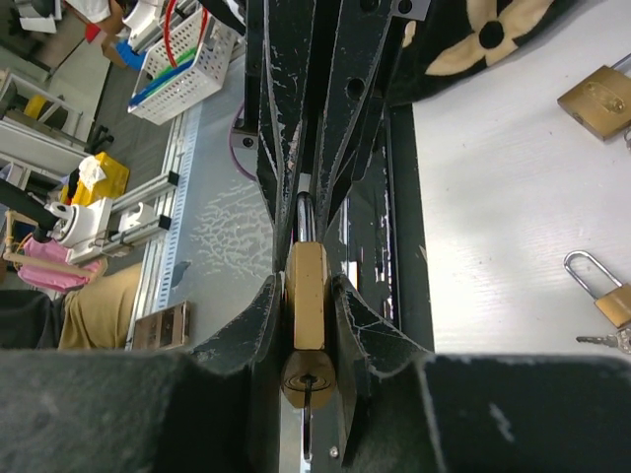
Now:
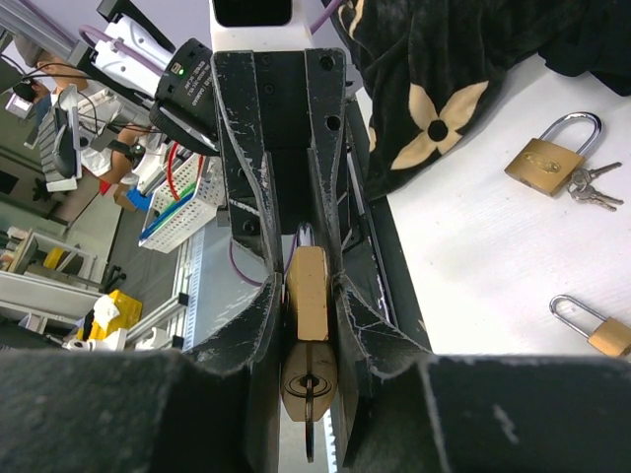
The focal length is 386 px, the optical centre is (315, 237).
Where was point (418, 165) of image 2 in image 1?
[457, 73]
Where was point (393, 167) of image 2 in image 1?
[429, 71]
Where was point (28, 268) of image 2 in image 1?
[7, 113]
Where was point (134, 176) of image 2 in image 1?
[126, 28]
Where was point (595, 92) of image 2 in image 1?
out of view
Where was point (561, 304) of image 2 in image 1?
[577, 260]
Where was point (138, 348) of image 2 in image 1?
[123, 220]
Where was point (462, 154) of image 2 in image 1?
[513, 69]
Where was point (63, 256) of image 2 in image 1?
[46, 106]
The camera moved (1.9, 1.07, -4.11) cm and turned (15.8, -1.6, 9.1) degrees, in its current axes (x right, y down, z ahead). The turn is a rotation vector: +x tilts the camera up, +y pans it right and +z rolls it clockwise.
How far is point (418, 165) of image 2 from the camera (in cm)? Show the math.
Same point in image 1: (457, 73)
Lens distortion: small
Corrected for the turn = (457, 73) rotated by (-15.8, 1.6, -9.1) degrees = (440, 168)
Parallax in x = 440 − 418 = 22 px
Pixels from centre = 440 − 315 = 125 px
Depth = (focal length × move right − pixels from centre × move ahead) ÷ parallax = (386 × 1.9 − 125 × (-4.11)) ÷ 22 = (733.4 − (-513.75)) ÷ 22 = 1247.15 ÷ 22 = 56.7 cm
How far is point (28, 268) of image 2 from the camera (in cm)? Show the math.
Same point in image 1: (7, 113)
Lens distortion: small
Corrected for the turn = (7, 113) rotated by (-15.8, 1.6, -9.1) degrees = (27, 270)
Parallax in y = 270 − 268 = 2 px, too small to triangulate
Depth ≈ 382.0 cm
